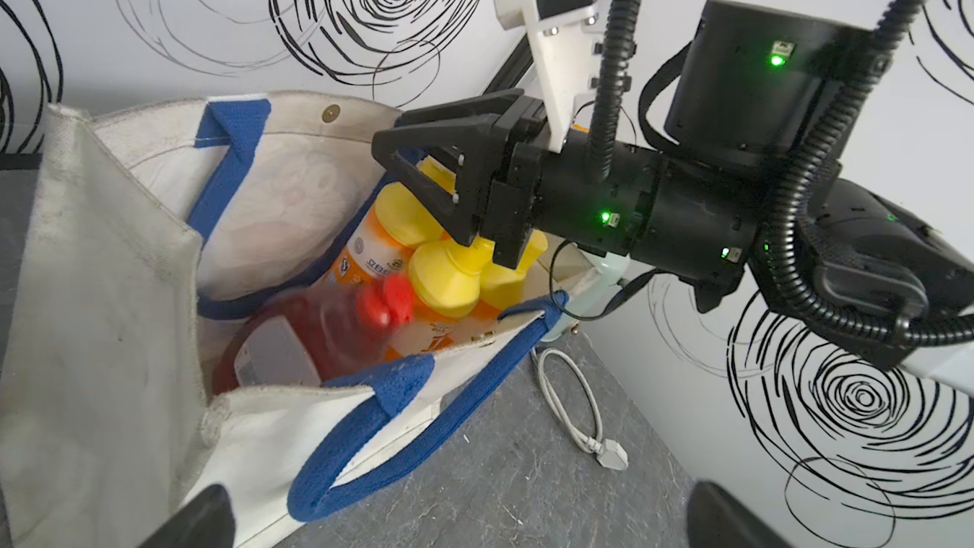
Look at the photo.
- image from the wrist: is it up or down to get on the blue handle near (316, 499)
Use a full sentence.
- As shown by the wrist cam, the gripper reaches the blue handle near (316, 499) in aim by moving down.
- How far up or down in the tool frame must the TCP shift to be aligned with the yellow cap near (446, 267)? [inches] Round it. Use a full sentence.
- The up/down move of the end effector in its own frame that lines it up with the yellow cap near (446, 267) is 3 inches down.
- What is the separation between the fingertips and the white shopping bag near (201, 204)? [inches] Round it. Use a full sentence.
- The white shopping bag near (201, 204) sits 9 inches from the gripper's fingertips.
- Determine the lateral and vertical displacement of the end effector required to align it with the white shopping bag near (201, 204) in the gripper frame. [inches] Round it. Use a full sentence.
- The alignment correction needed for the white shopping bag near (201, 204) in the gripper frame is 6 inches to the left and 1 inch down.
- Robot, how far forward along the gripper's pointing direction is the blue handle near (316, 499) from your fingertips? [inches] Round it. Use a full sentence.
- The blue handle near (316, 499) lies ahead of the gripper tips, along the gripper axis, by 3 inches.
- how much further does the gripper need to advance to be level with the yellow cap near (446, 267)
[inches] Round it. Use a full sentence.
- For the fingertips to be even with the yellow cap near (446, 267), the arm must advance 8 inches.
